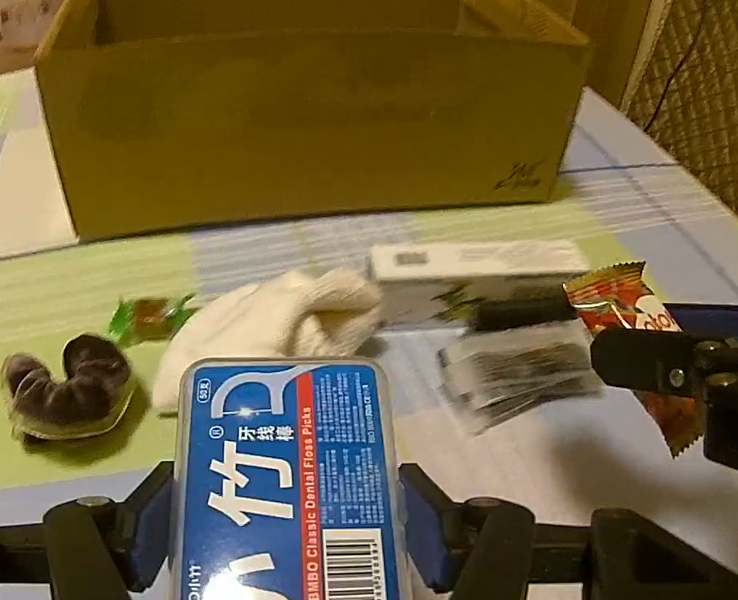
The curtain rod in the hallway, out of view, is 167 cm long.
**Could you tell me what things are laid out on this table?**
There is a brown cardboard box, a blue case of dental floss picks, a white cloth, a white carton, a dark scrunchie-like loop, some small flat packets, a black object and two wrapped treats.

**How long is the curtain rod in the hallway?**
The curtain rod in the hallway is 167 cm long.

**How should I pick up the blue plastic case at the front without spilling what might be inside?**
Hold it firmly by both sides and keep the lid shut.

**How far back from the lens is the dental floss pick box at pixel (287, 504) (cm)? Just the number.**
12.4

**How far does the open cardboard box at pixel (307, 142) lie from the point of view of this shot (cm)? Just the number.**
34.5

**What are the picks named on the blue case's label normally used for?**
They are used for cleaning between the teeth.

